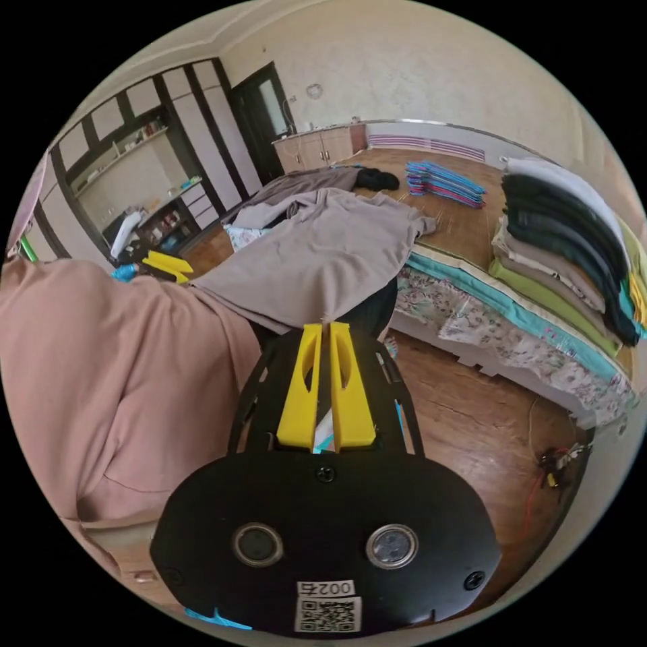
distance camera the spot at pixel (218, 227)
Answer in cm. around 270.9 cm
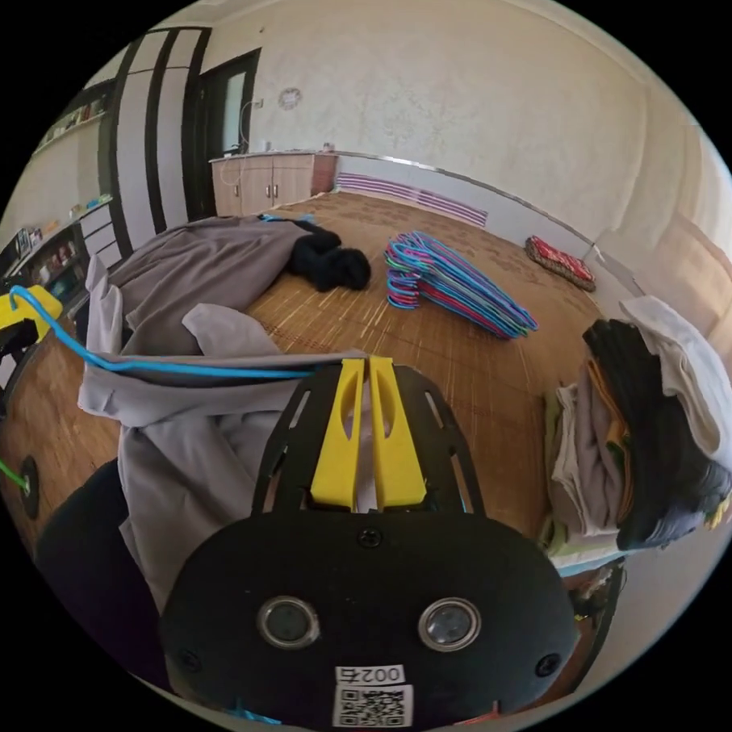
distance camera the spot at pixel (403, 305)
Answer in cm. around 52.2 cm
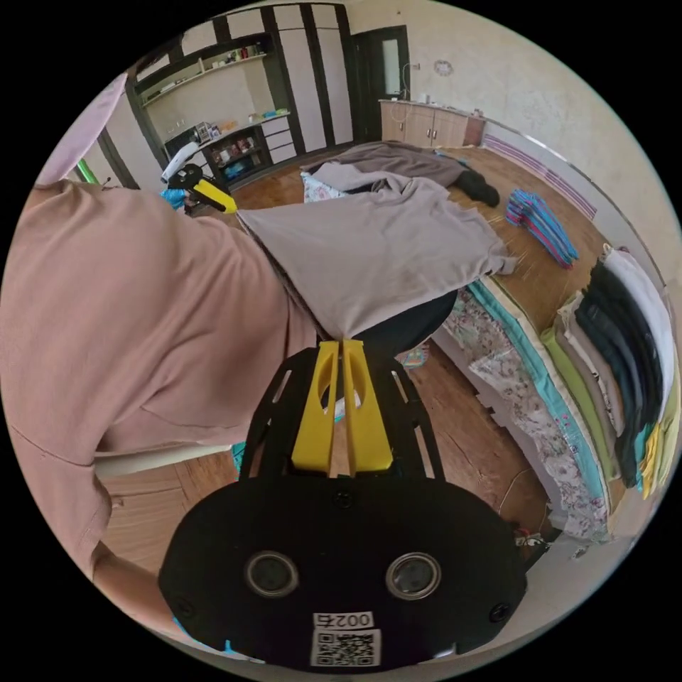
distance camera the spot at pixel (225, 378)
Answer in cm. around 21.1 cm
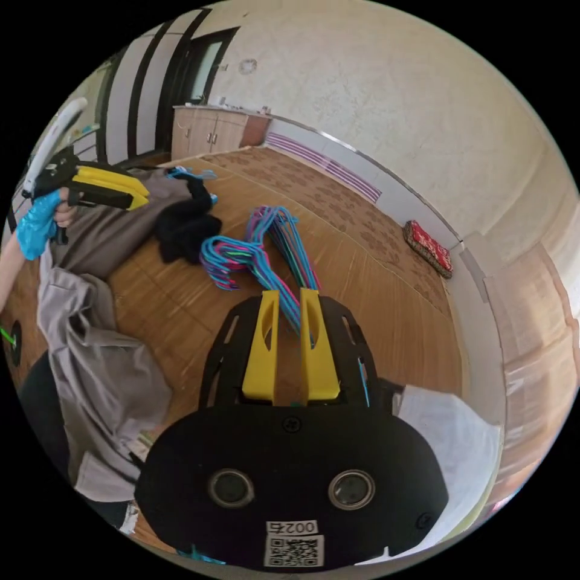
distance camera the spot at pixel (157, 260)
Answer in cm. around 39.7 cm
